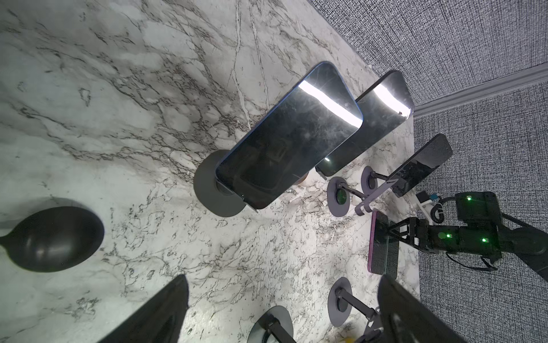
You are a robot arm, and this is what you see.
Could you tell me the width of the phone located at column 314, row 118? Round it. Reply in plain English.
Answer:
That'd be about 7 centimeters.
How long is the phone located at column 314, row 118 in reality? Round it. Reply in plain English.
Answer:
I make the phone located at column 314, row 118 about 14 centimeters.
